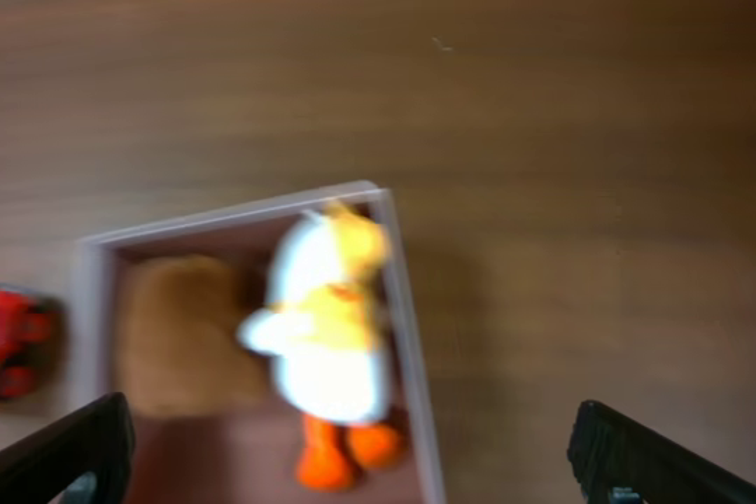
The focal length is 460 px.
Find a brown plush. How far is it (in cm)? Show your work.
Position in the image: (191, 375)
Opposite edges: (183, 258), (196, 414)
Apparent span = √((196 - 183)² + (414 - 258)²) = 157 px
Real span ≈ 10.0 cm
Distance = focal length × real span / apparent span = 460 × 10.0 / 157 = 29.3 cm
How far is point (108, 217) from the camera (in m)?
0.40
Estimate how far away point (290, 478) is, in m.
0.31
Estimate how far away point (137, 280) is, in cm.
28.9
